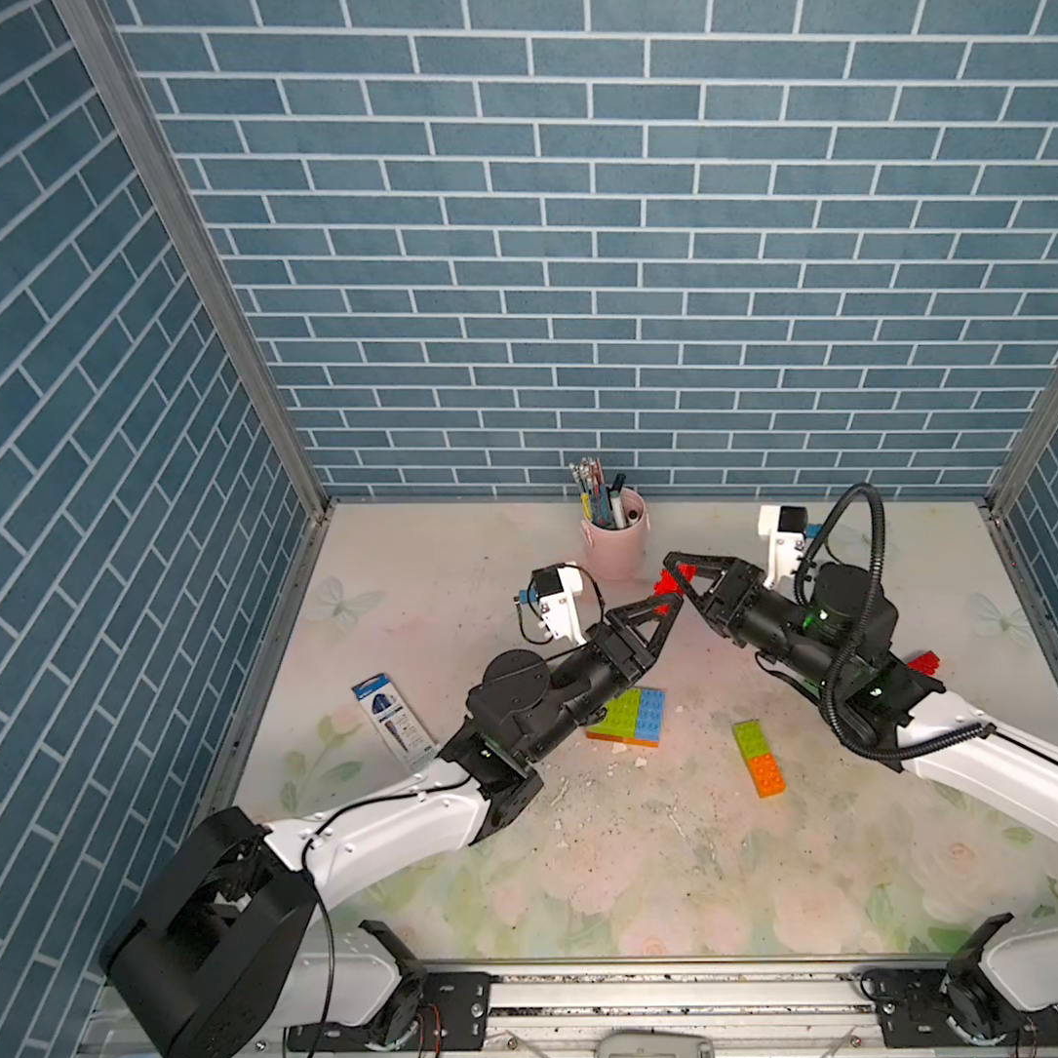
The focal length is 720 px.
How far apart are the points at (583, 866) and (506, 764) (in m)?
0.279
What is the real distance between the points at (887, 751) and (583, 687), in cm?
27.1
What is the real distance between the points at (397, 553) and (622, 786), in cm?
53.4
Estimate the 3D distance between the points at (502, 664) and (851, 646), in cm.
28.8
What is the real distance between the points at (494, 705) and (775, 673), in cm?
26.5
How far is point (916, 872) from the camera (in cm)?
85.1
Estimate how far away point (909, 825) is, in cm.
88.7
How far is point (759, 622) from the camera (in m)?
0.676
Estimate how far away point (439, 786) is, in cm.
57.7
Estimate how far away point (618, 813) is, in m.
0.895
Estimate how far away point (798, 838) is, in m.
0.874
